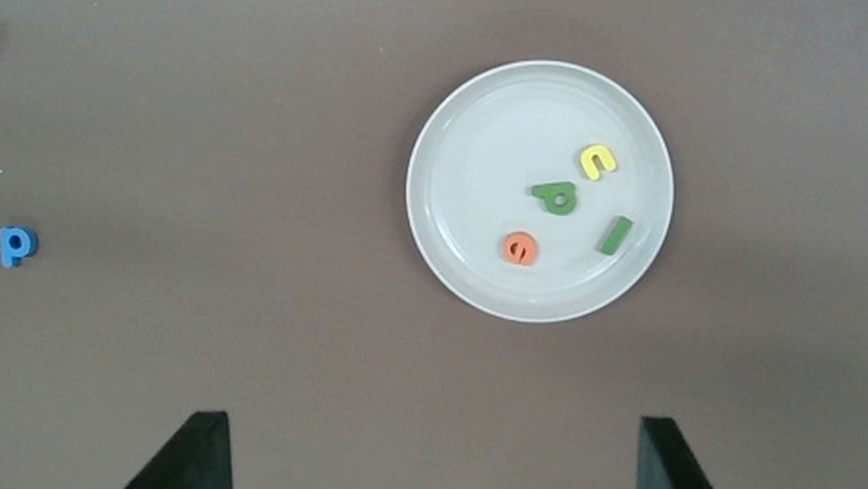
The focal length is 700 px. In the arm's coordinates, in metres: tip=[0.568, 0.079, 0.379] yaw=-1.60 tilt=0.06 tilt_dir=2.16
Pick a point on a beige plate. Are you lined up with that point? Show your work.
Beige plate: pixel (464, 240)
Spot straight below the gripper: (489, 184)
Error right in the image ~ -0.020 m
Error up in the image ~ -0.044 m
Image right, in the arm's axes = (cos(yaw), sin(yaw)) = (cos(-1.60), sin(-1.60)) = (-0.029, -1.000)
Image up, in the arm's axes = (-sin(yaw), cos(yaw)) = (1.000, -0.029)
Move = error right * image right + error up * image up = -0.020 * (-0.029, -1.000) + (-0.044) * (1.000, -0.029) = (-0.043, 0.021) m
Target = tip + move = (0.568, 0.079) + (-0.043, 0.021) = (0.525, 0.100) m
Distance to move = sqrt((-0.043)**2 + 0.021**2) = 0.048 m
Lined up (within 0.02 m)? 0.048 >= 0.02, so no
